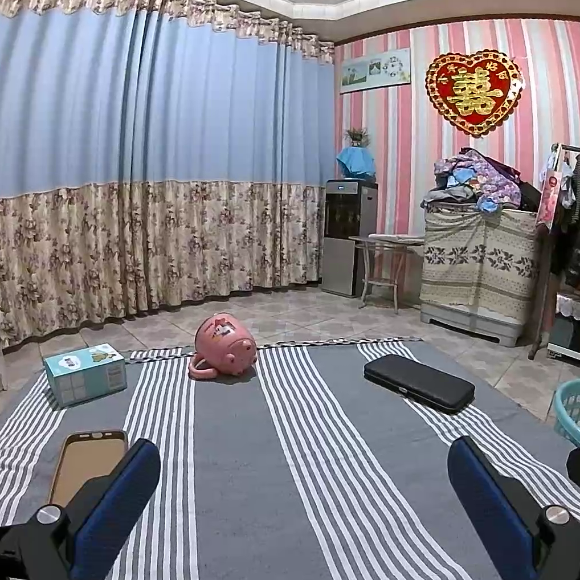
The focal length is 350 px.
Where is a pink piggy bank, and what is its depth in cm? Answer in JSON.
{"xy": [224, 344], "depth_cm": 47.7}
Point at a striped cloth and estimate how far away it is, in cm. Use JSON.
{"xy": [303, 563], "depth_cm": 21.7}
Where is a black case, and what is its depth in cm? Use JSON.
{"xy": [436, 388], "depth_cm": 44.7}
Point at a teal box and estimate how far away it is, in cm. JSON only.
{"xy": [78, 375], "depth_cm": 39.2}
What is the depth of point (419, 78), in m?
2.266
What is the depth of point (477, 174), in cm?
190.5
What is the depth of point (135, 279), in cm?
223.2
